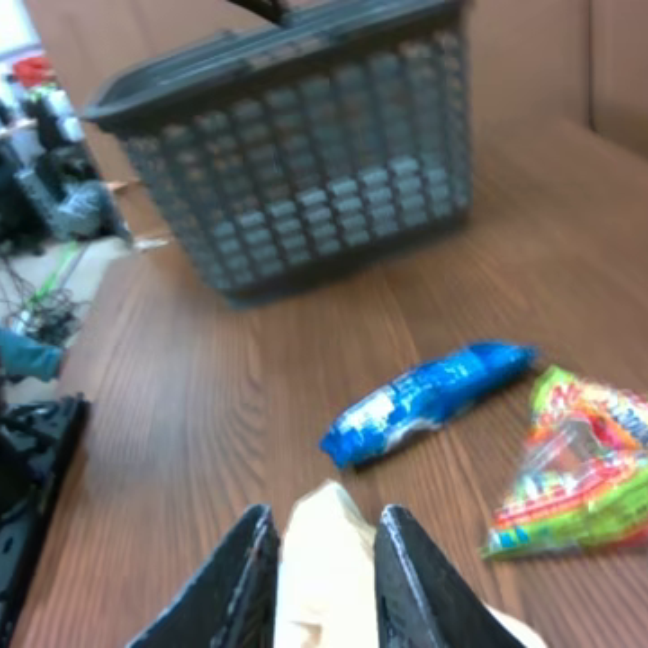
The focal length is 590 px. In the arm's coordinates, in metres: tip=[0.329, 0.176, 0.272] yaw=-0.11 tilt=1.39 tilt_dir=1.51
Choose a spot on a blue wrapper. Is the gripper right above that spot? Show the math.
Blue wrapper: pixel (440, 387)
Spot straight below the gripper: below the picture
Error right in the picture ≈ 0.032 m
Error up in the picture ≈ 0.298 m
Picture right, in the arm's axes = (cos(yaw), sin(yaw)) = (cos(-0.11), sin(-0.11)) = (0.994, -0.110)
Picture up, in the arm's axes = (-sin(yaw), cos(yaw)) = (0.110, 0.994)
Move = error right × picture right + error up × picture up = 0.032 × (0.994, -0.110) + 0.298 × (0.110, 0.994) = (0.065, 0.293) m
Goal = tip + move = (0.329, 0.176) + (0.065, 0.293) = (0.394, 0.469) m
Distance to move = √(0.065² + 0.293²) = 0.300 m
Lined up (within 0.02 m)? 0.300 ≥ 0.02, so no
